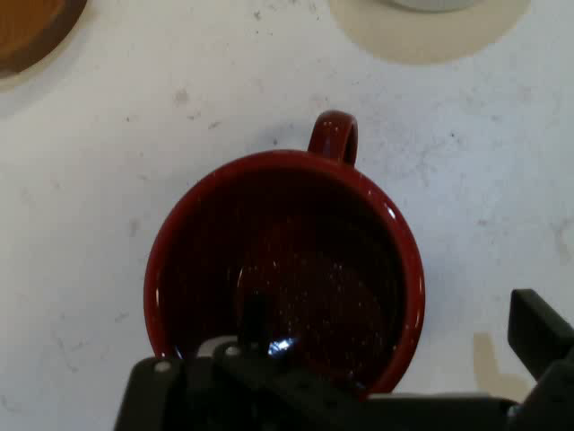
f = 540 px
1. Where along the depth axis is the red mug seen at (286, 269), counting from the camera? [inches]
10.7
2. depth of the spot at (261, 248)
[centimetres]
27.5
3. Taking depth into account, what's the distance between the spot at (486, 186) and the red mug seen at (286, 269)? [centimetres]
10.5
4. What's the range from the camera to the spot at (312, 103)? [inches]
11.3
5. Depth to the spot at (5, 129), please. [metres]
0.327
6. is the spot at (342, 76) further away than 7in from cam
Yes.
